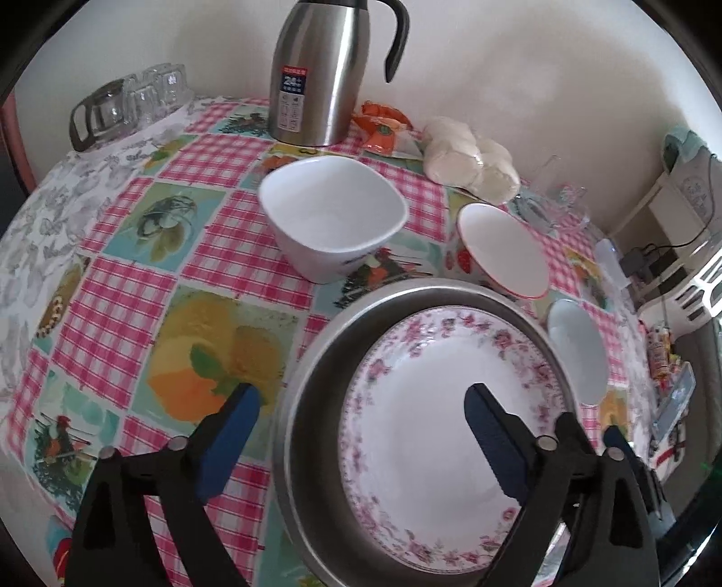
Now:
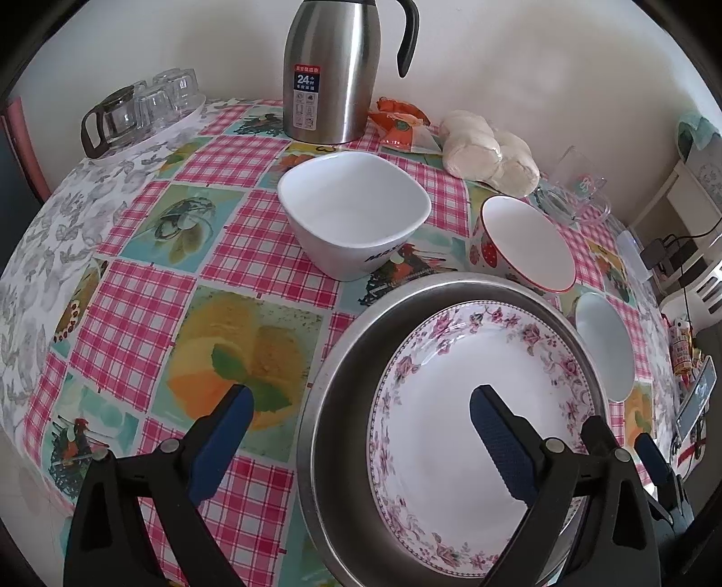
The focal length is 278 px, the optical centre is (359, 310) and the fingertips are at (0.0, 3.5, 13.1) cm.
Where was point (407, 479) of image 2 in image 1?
[381, 477]
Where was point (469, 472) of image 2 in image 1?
[443, 471]
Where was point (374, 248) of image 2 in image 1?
[351, 252]
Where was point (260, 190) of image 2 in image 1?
[241, 191]
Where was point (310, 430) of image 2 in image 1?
[285, 428]
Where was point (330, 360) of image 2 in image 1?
[305, 361]
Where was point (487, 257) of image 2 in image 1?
[461, 263]
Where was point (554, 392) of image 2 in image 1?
[525, 395]
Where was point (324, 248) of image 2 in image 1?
[302, 251]
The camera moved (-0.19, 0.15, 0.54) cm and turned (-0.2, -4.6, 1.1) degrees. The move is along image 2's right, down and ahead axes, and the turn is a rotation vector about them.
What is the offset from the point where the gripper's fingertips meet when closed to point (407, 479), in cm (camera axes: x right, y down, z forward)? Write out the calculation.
In image 1: (381, 477)
Lens distortion: too large to triangulate
Estimated depth ≈ 13.1 cm
Right of the camera ≈ 2.6 cm
Down from the camera ≈ 9.3 cm
From the fingertips = (right, down, depth) - fingertips = (2.6, 9.3, 13.1) - (0.0, 3.5, 13.1) = (2.6, 5.8, 0.0) cm
Would the fingertips close on that exact spot? no
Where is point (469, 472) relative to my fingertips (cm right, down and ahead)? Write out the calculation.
In image 1: (443, 471)
Lens distortion: too large to triangulate
Estimated depth ≈ 14.0 cm
Right of the camera ≈ 6.8 cm
Down from the camera ≈ 10.0 cm
From the fingertips = (right, down, depth) - fingertips = (6.8, 10.0, 14.0) - (0.0, 3.5, 13.1) = (6.8, 6.5, 0.9) cm
Would the fingertips close on that exact spot? no
